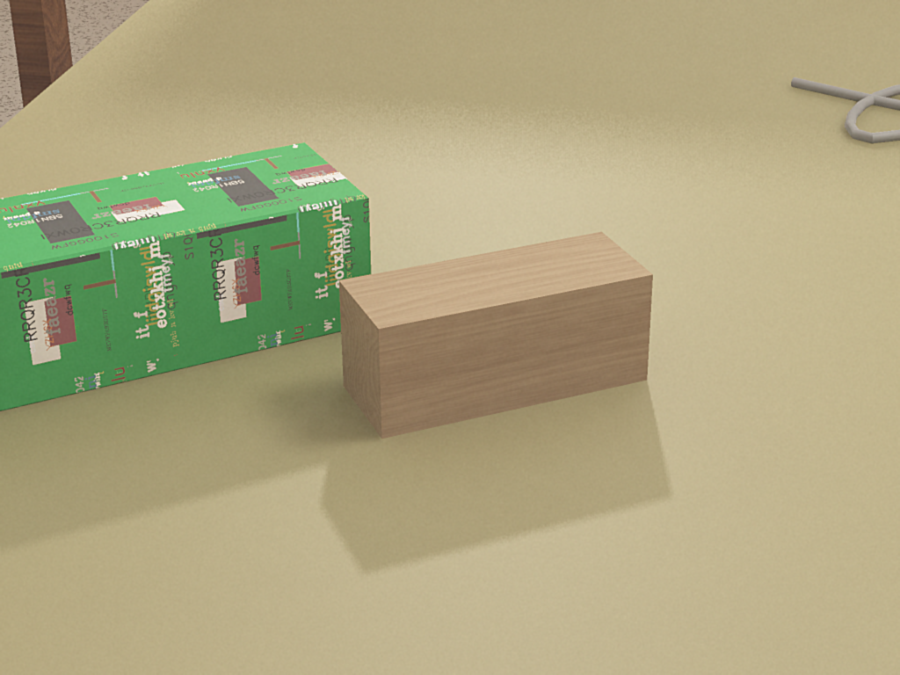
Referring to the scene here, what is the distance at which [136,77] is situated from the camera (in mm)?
695

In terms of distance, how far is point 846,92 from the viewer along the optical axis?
665mm

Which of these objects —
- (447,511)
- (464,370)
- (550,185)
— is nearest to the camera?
(447,511)

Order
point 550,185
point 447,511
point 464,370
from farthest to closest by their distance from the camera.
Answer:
1. point 550,185
2. point 464,370
3. point 447,511

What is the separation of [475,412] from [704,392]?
6.4 cm

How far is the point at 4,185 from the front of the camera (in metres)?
0.60

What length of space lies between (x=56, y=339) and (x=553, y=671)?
6.85 inches

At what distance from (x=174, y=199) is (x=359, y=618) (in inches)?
6.09

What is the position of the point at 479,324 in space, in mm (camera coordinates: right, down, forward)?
(8, -3, 441)

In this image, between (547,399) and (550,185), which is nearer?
(547,399)

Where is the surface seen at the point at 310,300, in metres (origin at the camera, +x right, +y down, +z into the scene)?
(-0.040, -0.011, 0.488)

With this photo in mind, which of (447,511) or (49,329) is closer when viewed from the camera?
(447,511)

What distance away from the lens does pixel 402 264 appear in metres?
0.54

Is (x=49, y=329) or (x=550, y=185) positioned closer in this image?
(x=49, y=329)

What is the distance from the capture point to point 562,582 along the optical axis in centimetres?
38.9

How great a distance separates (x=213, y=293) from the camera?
47.2 cm

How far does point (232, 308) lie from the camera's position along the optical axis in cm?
47.7

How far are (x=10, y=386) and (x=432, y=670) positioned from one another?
0.16 meters

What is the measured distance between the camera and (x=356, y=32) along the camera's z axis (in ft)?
2.45

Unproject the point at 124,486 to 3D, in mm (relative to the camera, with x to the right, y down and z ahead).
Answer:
(-82, 37, 426)

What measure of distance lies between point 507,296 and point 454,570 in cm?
8.4

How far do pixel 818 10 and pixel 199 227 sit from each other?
40.3cm

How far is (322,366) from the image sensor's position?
480 mm
